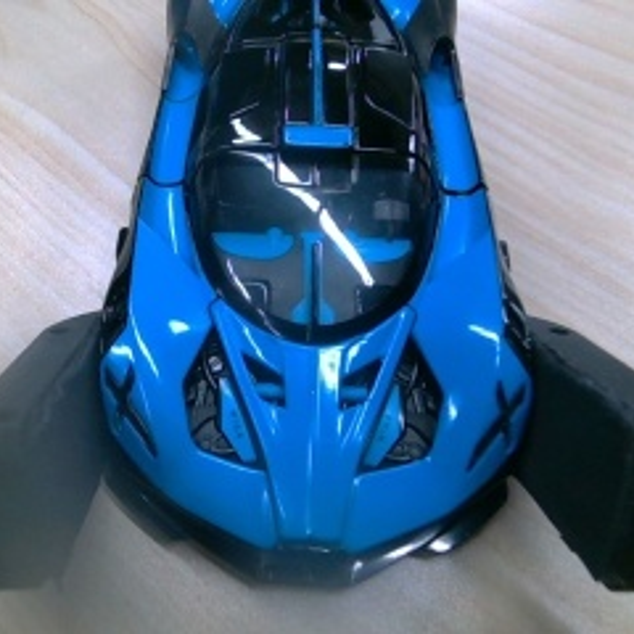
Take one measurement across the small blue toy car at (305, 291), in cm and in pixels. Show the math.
Real size ≈ 5.7 cm
Edges: (109, 291), (513, 291)
Size in the image = 513 − 109 = 404 px
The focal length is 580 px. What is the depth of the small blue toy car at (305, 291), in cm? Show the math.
Distance = focal length × real size ÷ size in the image = 580 × 5.7 ÷ 404 = 8.2 cm
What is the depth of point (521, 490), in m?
0.099
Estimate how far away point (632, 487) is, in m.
0.062
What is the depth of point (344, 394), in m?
0.085
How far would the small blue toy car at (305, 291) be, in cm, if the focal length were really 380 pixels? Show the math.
Distance = focal length × real size ÷ size in the image = 380 × 5.7 ÷ 404 = 5.4 cm
